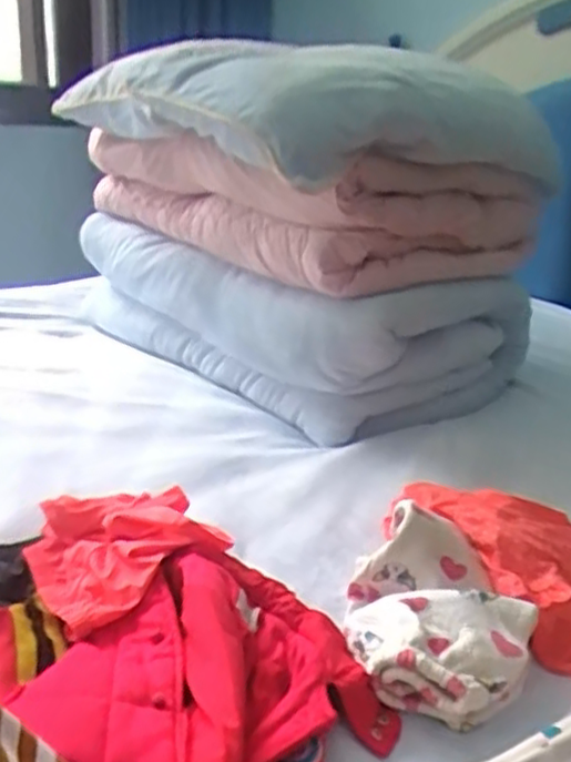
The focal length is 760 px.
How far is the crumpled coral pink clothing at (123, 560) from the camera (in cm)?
81.3
